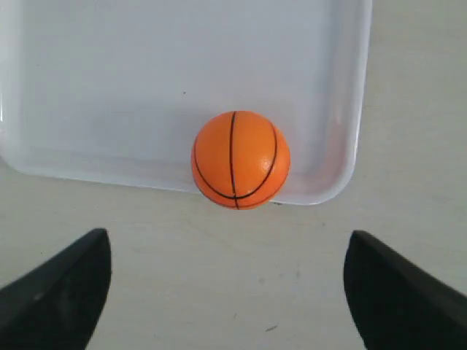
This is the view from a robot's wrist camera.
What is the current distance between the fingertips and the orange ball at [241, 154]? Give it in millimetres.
81 millimetres.
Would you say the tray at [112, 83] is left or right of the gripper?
Left.
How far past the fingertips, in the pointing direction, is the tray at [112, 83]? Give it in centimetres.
16.8 centimetres.
